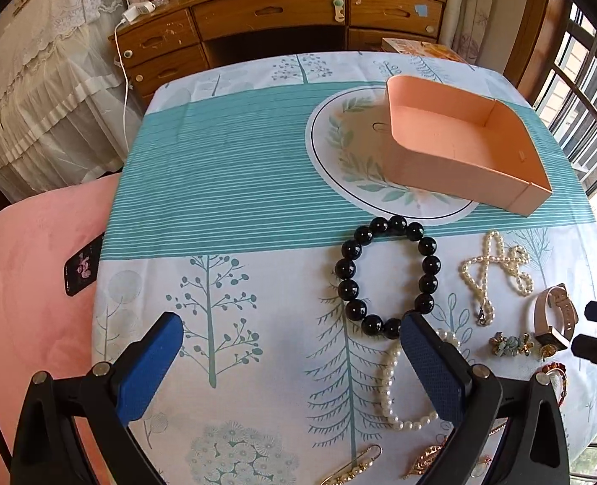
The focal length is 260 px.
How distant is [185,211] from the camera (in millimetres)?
225

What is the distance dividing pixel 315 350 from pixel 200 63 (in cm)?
98.6

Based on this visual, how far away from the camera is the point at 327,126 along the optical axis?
25.5 centimetres

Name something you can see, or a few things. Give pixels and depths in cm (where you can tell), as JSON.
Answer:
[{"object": "pink open box", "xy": [458, 146], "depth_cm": 23.3}, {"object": "black bead bracelet", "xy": [387, 276]}, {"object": "wooden desk", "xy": [273, 16]}, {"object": "pearl necklace", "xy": [492, 259]}, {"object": "phone", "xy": [82, 266], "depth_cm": 36.2}, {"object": "pearl bracelet", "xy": [407, 381]}]

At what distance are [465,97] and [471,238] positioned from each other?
0.551 feet

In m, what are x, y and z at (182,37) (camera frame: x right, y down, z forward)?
(-0.387, -0.703, 0.606)

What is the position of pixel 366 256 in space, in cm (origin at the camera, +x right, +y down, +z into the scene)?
(5.2, 1.1, 19.5)

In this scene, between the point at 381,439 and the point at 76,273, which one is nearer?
the point at 381,439

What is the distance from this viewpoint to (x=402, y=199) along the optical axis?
0.213 meters

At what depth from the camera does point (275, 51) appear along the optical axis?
720mm

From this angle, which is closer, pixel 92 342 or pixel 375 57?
pixel 92 342

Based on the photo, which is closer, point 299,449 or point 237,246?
point 299,449

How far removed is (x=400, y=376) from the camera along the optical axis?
15.7 cm

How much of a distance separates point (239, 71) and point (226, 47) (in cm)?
58.0

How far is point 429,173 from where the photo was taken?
19.4 cm

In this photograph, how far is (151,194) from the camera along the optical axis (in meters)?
0.239

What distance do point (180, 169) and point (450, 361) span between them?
0.915ft

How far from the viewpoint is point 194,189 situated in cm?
23.4
